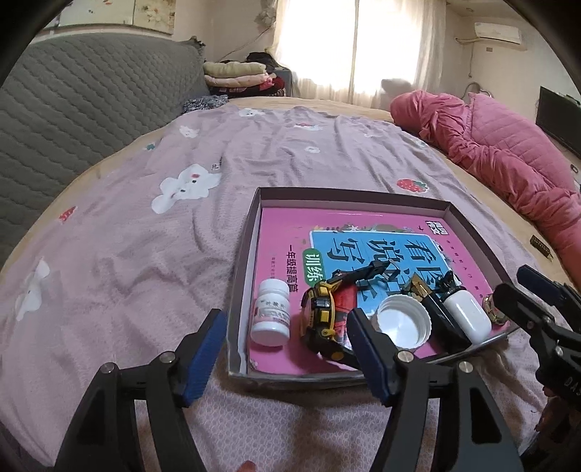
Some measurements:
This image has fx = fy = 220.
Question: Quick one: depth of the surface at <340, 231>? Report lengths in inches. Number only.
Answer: 10.0

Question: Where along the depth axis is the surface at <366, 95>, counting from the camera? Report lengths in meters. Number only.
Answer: 2.085

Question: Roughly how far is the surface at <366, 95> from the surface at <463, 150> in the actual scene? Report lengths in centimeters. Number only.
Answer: 220.8

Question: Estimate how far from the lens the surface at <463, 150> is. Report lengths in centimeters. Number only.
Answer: 55.4

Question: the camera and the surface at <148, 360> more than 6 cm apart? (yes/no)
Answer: Yes.

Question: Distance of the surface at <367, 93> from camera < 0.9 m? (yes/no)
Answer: No.

